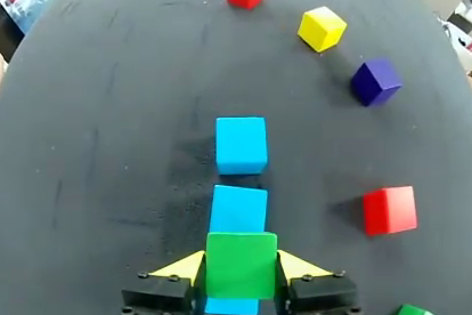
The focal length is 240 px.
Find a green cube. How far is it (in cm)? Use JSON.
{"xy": [241, 258], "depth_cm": 9.6}
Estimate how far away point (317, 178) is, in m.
0.17
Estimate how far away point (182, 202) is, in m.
0.16
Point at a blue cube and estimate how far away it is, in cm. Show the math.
Position in the image: (241, 135)
Opposite edges: (217, 146), (267, 146)
Size in pixels = 267 − 217 = 50 px
Physical size ≈ 3.0 cm
Distance = focal length × physical size ÷ size in pixels = 240 × 3.0 ÷ 50 = 14.4 cm
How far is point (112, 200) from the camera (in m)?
0.16
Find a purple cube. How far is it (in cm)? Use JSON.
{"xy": [374, 83], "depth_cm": 16.7}
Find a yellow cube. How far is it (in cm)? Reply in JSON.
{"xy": [322, 30], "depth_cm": 18.1}
